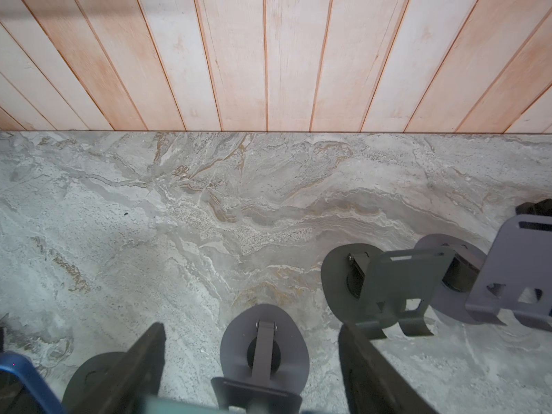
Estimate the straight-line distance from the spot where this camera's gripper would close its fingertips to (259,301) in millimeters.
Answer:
163

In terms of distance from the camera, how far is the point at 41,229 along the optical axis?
288mm

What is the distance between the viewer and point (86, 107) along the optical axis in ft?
1.168

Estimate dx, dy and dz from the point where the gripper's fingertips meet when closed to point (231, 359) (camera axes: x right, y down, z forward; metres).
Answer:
(-0.036, 0.091, 0.132)

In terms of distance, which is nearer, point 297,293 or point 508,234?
point 508,234

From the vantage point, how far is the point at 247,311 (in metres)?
0.246

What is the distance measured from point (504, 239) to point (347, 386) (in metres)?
0.175

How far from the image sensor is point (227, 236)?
28.4 centimetres

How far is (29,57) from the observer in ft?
0.956

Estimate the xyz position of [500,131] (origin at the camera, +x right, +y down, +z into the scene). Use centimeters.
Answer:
(32.9, -10.5, 37.5)

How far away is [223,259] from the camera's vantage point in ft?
0.890

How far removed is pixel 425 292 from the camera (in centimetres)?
19.4

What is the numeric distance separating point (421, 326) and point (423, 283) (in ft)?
0.152

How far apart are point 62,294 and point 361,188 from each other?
38.7 cm

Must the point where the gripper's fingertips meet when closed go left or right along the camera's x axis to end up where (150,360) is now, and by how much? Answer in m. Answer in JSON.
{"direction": "left", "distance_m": 0.035}

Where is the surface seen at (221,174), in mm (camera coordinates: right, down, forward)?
(-80, -43, 325)

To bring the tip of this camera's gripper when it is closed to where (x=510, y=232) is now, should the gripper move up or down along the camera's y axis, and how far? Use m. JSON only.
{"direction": "up", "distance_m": 0.033}

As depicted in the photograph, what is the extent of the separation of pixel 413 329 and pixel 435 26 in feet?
0.942

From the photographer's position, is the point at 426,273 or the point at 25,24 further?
the point at 25,24

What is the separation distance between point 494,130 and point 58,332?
62.6 cm

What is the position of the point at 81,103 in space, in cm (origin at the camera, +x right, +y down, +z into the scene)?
(-32.2, -15.9, 35.0)

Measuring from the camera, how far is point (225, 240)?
28.1cm

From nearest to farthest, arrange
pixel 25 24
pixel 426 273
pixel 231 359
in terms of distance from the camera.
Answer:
pixel 426 273 < pixel 231 359 < pixel 25 24

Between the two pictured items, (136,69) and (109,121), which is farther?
(109,121)

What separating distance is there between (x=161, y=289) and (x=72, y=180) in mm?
228

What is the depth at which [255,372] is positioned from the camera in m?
0.194

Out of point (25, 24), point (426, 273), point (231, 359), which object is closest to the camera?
point (426, 273)
